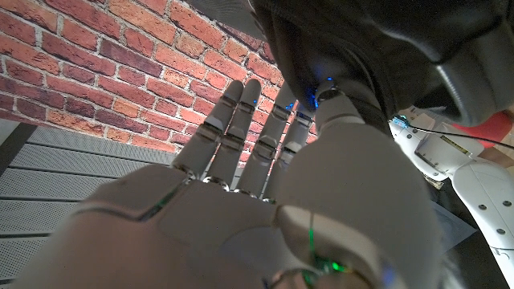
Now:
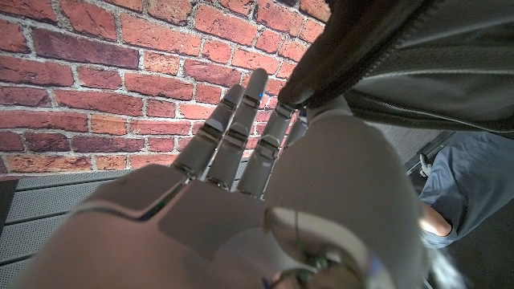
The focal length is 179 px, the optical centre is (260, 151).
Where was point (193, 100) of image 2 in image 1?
[191, 108]
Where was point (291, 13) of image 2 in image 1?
[271, 68]
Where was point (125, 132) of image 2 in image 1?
[136, 116]
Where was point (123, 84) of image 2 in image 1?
[145, 84]
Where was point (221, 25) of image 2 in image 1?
[221, 64]
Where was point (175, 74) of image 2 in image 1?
[183, 87]
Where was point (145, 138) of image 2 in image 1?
[149, 125]
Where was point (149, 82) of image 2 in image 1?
[163, 87]
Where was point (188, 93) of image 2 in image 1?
[189, 102]
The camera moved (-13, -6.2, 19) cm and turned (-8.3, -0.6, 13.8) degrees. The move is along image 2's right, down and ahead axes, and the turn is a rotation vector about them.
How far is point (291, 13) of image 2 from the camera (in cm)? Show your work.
Match in image 1: (271, 68)
Lens distortion: small, but non-square pixels can throw off triangulation
Depth by eye ≈ 55.6 cm
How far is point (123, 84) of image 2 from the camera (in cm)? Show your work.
Match in image 1: (145, 84)
Lens distortion: small, but non-square pixels can throw off triangulation
Depth by eye ≈ 50.4 cm
